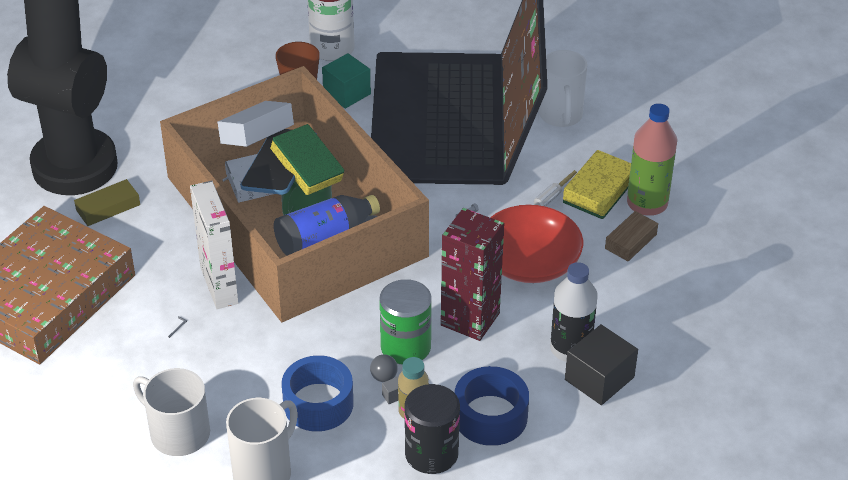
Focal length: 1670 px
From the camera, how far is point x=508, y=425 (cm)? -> 230
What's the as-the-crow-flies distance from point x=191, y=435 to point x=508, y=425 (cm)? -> 43
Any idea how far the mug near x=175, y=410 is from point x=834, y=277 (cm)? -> 102
